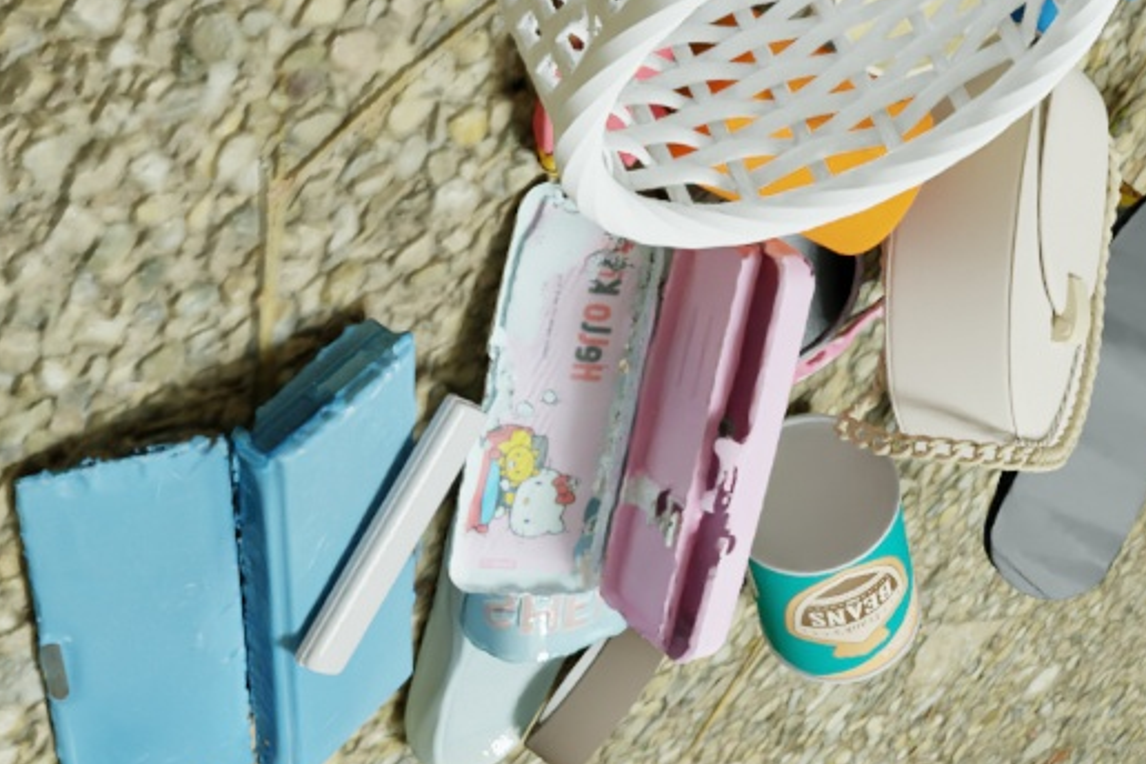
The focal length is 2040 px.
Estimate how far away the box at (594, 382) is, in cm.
90.0
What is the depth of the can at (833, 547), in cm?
117.2
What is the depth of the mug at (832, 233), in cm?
87.2
